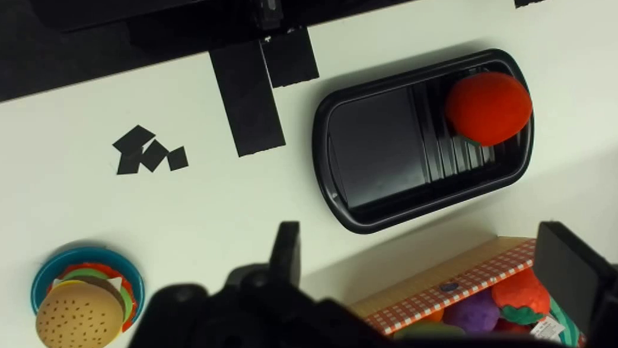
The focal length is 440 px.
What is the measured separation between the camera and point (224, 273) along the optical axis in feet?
1.560

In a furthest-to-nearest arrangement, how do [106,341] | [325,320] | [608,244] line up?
[608,244] > [106,341] > [325,320]

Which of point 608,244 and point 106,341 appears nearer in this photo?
point 106,341

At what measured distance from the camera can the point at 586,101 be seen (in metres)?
0.528

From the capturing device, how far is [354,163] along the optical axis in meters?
0.474

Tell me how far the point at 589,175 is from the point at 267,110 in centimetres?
42.5

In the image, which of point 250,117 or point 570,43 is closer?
point 250,117

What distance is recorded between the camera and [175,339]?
0.093 metres

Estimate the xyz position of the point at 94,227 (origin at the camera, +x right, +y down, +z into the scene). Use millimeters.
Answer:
(-210, 52, 439)

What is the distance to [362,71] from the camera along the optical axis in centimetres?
46.3

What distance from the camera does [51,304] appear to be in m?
0.387

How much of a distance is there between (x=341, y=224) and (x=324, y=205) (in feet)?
0.105

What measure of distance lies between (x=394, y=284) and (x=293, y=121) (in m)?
0.232

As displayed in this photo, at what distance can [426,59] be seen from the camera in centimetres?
47.5

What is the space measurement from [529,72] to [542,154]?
10.4 centimetres

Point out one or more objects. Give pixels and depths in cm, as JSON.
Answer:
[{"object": "black tray", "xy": [378, 148], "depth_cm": 47.8}, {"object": "toy burger", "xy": [79, 319], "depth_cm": 38.5}, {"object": "red round toy", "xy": [488, 108], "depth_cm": 42.4}, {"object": "basket", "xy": [480, 275], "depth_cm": 44.5}, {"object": "blue plate", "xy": [47, 271], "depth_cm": 43.1}]

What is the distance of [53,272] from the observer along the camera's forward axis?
1.414ft

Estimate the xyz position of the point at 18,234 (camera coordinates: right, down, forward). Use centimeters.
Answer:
(-27.4, 5.7, 42.6)
